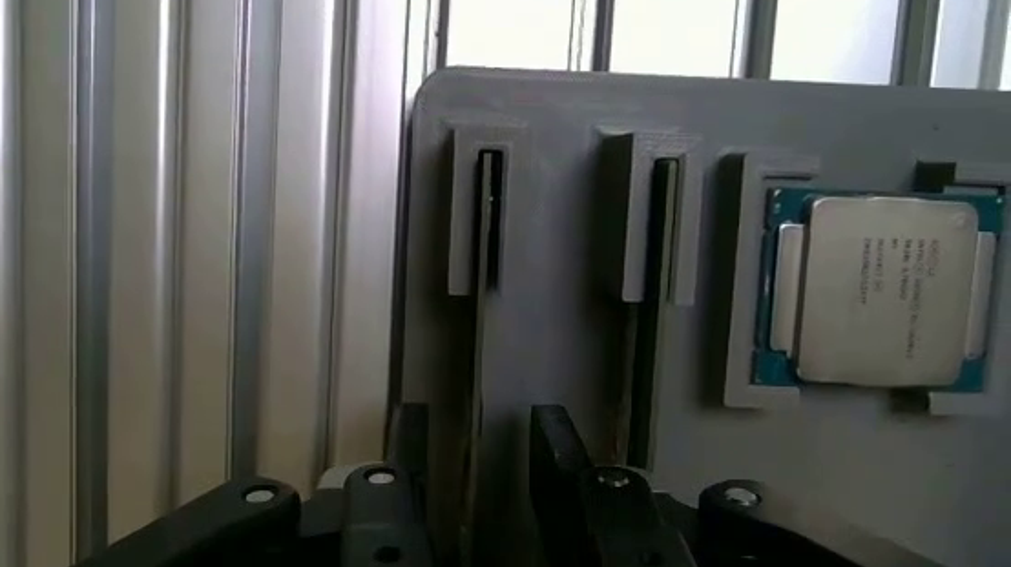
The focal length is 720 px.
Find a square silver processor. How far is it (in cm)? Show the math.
Pixel: (887, 276)
Endpoints: (878, 385), (891, 198)
Apparent size = sqrt((891 - 878)^2 + (385 - 198)^2) = 187 px
Real size ≈ 4.2 cm
Distance from the camera = focal length * real size / apparent size = 720 * 4.2 / 187 = 16.2 cm
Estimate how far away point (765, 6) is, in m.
0.173
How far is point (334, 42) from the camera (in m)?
0.173
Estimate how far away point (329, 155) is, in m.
0.175
